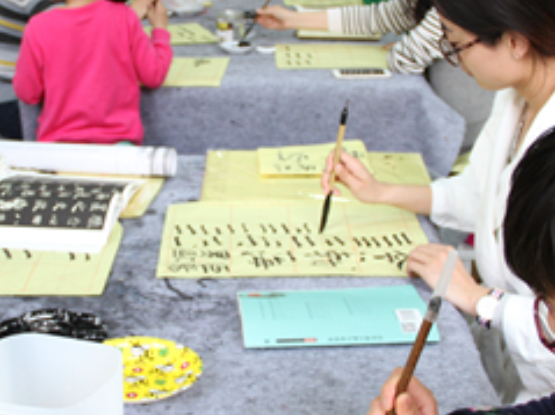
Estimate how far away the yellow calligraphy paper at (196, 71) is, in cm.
237.3
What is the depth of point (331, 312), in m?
1.14
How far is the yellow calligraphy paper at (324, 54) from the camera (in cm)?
250.8
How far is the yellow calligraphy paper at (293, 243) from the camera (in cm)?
137.9
